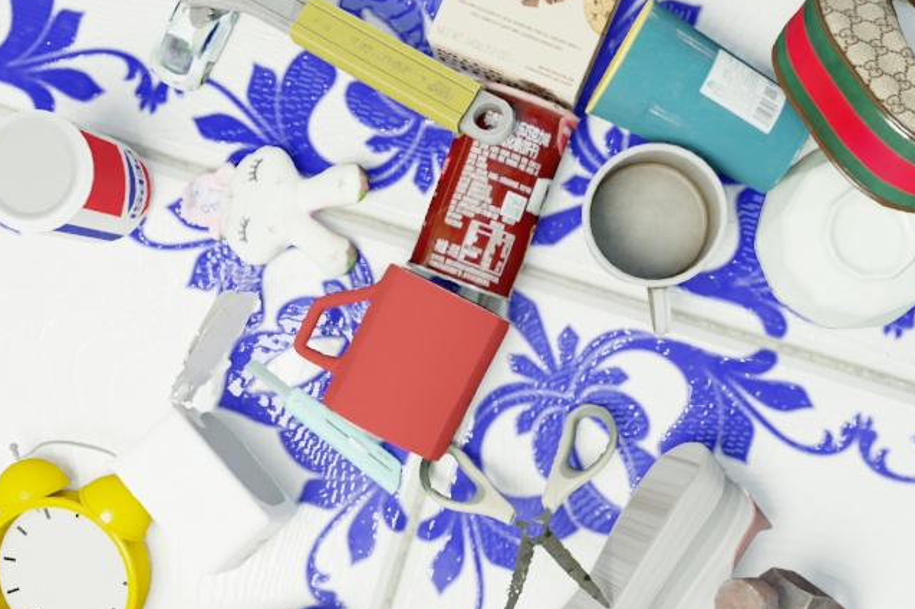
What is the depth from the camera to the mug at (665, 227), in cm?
80.3
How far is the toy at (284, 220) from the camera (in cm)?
84.6
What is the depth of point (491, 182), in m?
0.78
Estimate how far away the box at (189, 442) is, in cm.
82.2
